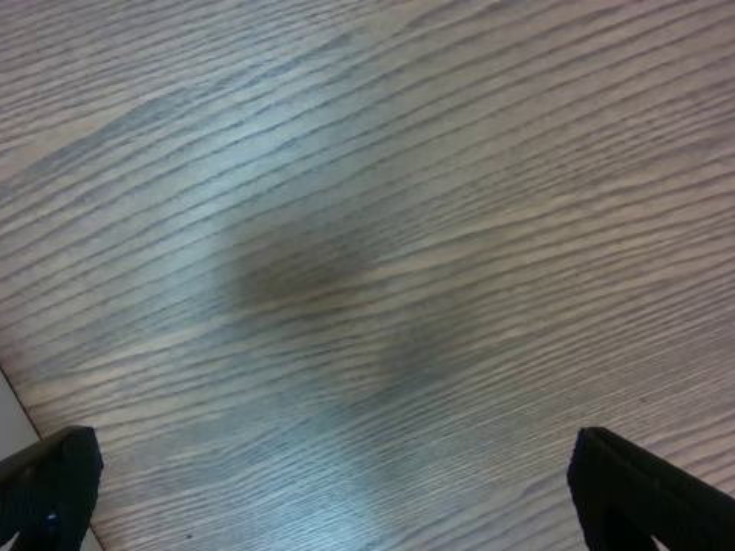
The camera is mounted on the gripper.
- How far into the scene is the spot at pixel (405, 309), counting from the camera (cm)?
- About 28.4 centimeters.
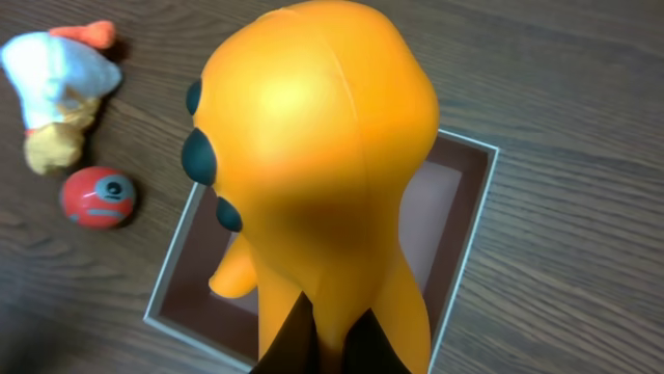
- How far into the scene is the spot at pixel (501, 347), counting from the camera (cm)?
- About 28.1 centimeters.
